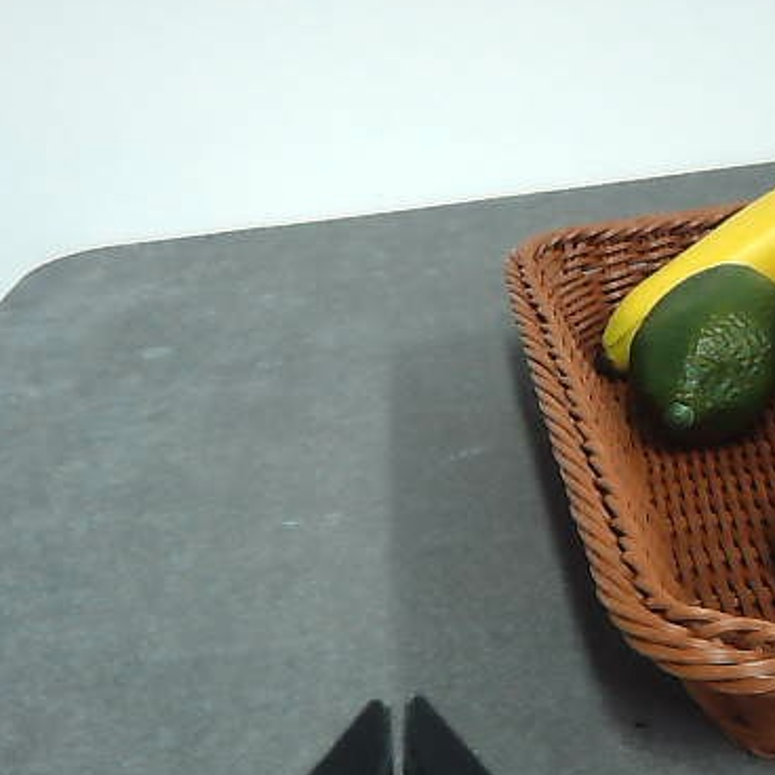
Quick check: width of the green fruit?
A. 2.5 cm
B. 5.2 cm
B
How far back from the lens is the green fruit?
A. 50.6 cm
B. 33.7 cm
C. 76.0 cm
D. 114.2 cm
B
